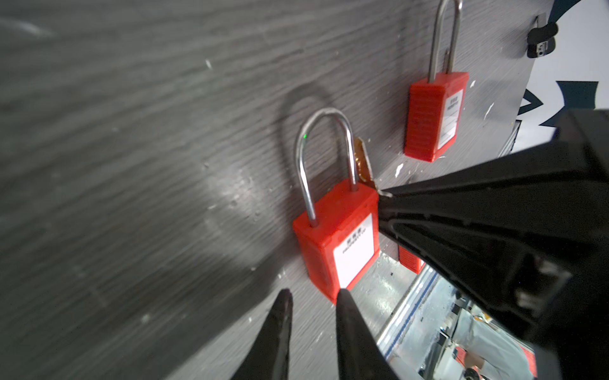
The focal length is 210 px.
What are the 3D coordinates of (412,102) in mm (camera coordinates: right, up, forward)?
(63, 46, 133)

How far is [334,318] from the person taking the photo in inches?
6.13

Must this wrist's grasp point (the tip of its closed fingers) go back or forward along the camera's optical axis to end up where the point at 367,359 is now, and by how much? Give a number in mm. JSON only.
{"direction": "back", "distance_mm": 35}

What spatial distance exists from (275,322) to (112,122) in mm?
71

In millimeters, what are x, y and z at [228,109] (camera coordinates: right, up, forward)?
(-25, 20, 64)

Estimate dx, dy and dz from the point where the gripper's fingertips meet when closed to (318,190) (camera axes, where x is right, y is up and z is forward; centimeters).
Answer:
(0.4, 4.7, 0.8)

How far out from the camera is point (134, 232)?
57 mm

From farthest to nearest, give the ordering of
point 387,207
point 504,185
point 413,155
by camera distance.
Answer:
point 413,155 > point 387,207 > point 504,185

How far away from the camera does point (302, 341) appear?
0.440 feet

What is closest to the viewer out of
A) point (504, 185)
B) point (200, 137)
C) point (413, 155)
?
point (200, 137)

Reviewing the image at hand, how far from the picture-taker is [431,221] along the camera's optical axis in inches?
3.67

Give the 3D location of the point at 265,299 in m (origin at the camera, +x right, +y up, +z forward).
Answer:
(-0.022, -0.052, 0.100)

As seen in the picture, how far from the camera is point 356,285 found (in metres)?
0.16

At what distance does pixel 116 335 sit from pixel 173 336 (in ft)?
0.06

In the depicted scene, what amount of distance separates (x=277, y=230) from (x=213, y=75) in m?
0.06

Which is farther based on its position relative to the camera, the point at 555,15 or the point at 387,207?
the point at 555,15

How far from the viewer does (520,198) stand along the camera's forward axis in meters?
0.07

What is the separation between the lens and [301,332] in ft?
0.43

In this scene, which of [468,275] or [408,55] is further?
[408,55]

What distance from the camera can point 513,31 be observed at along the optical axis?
257 millimetres

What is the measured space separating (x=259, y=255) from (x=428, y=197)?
7.8cm

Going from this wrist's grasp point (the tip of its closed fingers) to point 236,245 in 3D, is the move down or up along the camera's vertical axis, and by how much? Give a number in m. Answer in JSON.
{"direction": "up", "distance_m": 0.028}

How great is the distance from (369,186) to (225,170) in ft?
0.23

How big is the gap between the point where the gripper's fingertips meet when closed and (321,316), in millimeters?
58

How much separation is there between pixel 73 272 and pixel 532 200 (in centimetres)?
13.2

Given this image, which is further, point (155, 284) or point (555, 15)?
point (555, 15)

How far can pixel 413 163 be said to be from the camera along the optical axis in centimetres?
16.9
